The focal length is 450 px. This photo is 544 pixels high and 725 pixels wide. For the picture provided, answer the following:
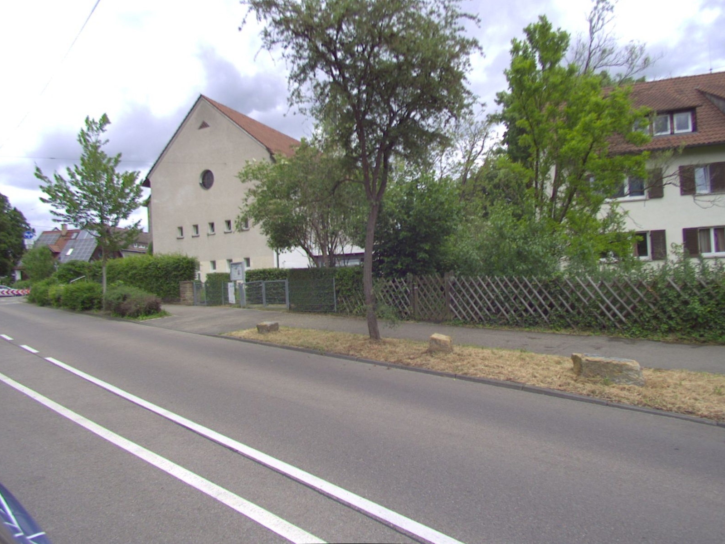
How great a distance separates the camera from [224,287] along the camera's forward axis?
63.5 feet

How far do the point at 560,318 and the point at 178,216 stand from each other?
107ft

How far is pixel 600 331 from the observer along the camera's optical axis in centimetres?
912

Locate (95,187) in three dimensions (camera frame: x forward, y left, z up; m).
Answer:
(18.15, 10.76, 3.33)

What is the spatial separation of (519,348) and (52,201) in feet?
67.5

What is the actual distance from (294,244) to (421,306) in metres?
4.71

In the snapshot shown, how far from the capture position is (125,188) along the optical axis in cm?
1992

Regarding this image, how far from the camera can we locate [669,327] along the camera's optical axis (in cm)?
833

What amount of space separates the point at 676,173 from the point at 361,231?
10.8 metres

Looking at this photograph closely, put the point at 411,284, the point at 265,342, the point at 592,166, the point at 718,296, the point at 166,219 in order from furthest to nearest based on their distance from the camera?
1. the point at 166,219
2. the point at 592,166
3. the point at 411,284
4. the point at 265,342
5. the point at 718,296

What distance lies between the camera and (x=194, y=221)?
3521 centimetres

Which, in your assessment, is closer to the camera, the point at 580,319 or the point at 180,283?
the point at 580,319

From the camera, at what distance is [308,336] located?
10044 mm

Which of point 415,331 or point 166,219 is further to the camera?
point 166,219

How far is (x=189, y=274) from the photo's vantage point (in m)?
22.0

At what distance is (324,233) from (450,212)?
372 centimetres

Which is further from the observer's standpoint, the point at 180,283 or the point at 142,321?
the point at 180,283

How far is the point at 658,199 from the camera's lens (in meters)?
21.8

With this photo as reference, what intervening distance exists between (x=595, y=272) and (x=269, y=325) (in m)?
8.59

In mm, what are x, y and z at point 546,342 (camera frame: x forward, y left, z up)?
(8532, -3450, -1291)

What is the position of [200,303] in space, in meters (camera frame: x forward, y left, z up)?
(21.60, 7.75, -1.45)

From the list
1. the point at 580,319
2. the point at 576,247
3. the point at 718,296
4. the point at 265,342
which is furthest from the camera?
the point at 576,247

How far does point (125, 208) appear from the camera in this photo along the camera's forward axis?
2065 centimetres
